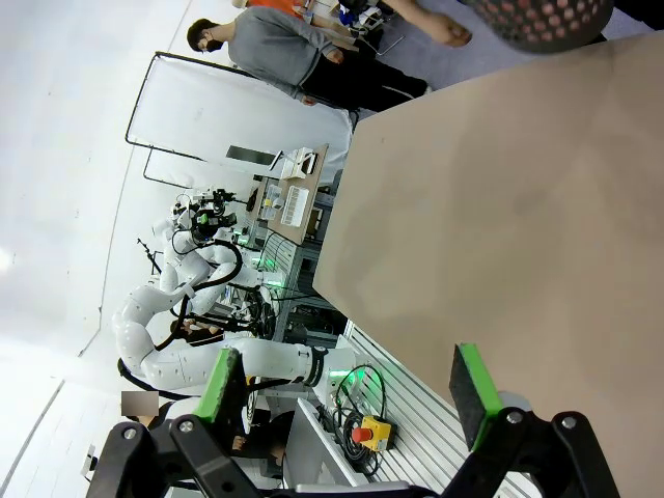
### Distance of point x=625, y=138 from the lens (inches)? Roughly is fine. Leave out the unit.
14

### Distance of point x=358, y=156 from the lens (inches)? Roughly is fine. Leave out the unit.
46

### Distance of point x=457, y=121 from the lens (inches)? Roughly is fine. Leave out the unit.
28

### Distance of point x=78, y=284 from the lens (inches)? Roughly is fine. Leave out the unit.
147

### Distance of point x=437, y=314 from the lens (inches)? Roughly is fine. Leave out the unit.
25

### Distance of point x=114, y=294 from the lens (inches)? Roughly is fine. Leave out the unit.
155

